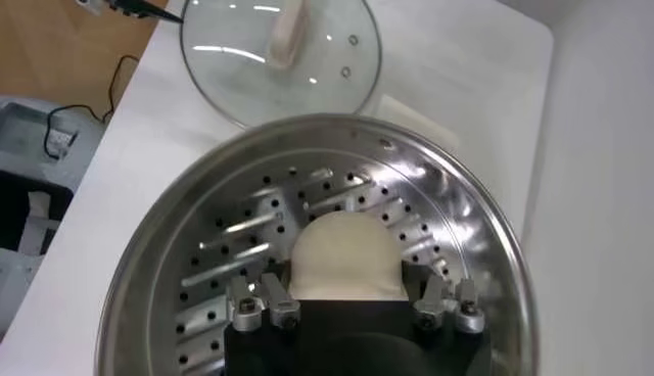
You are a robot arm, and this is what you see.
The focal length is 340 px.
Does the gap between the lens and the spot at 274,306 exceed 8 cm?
yep
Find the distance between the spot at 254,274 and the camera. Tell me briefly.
Maybe 28.1 cm.
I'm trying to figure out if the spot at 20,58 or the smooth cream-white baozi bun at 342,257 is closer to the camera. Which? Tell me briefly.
Closer: the smooth cream-white baozi bun at 342,257
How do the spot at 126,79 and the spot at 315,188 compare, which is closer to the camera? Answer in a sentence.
The spot at 315,188 is in front.
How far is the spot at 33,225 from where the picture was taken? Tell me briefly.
Roughly 79.4 cm from the viewpoint.
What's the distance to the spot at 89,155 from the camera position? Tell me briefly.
Close to 87.9 cm.
